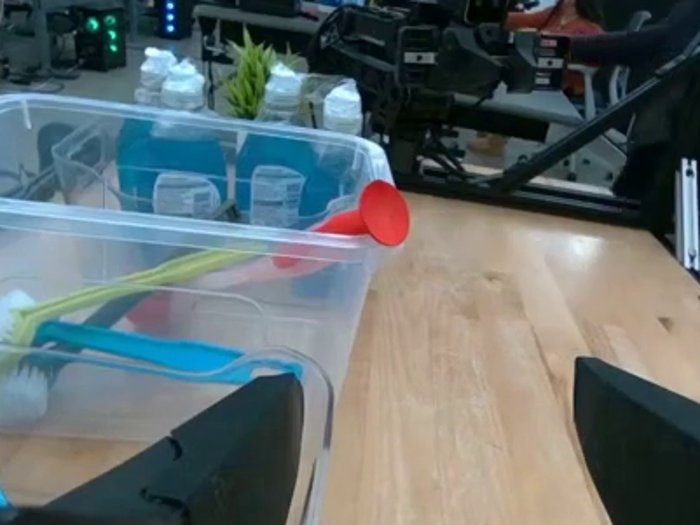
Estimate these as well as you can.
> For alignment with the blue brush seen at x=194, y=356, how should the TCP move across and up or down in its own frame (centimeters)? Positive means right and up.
(-10.7, -8.2)
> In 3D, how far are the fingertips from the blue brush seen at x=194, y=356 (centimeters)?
21.3
